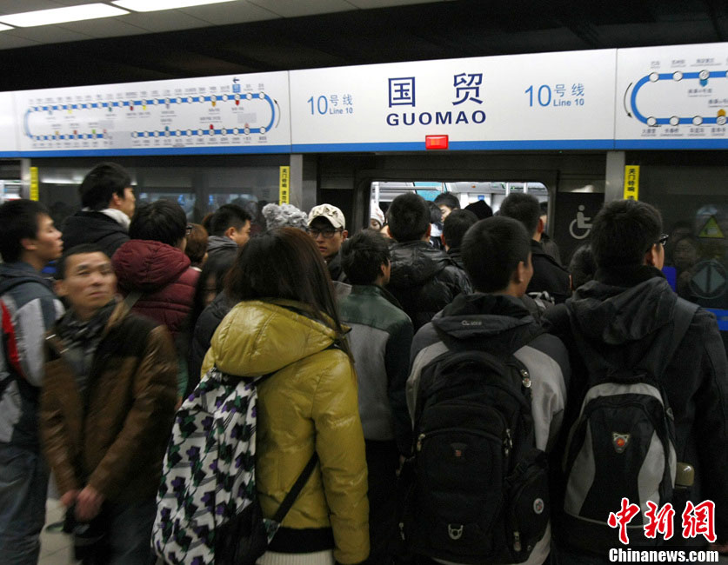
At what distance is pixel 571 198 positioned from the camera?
3.46 metres

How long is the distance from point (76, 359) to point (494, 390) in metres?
1.07

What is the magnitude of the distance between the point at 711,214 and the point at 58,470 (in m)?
2.83

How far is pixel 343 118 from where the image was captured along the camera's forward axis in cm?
364

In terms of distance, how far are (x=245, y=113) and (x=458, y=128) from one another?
51.5 inches

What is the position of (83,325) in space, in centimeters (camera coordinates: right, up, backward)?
(-73, -11, -173)

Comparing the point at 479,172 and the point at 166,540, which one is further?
the point at 479,172

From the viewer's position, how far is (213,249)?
270cm

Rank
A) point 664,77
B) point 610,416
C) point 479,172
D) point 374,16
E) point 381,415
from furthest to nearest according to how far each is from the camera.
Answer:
point 374,16
point 479,172
point 664,77
point 381,415
point 610,416

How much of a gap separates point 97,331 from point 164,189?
2.83 meters

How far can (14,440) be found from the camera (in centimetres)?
204

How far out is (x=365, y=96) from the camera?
3.55m

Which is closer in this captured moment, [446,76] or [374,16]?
[446,76]

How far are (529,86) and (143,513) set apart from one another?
251 centimetres

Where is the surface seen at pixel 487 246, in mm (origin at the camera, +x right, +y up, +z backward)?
(281, 82, -1511)

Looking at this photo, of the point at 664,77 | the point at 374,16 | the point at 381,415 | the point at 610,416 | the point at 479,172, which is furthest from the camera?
the point at 374,16

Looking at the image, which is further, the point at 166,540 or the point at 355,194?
the point at 355,194

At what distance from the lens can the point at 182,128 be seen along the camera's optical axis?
162 inches

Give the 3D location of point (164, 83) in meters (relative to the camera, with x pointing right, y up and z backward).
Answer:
(-1.24, 1.23, -4.12)

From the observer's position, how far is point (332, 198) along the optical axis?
4.07m

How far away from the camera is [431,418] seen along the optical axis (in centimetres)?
139

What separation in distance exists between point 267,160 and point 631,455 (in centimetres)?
302

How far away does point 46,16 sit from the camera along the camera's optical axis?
4.64m
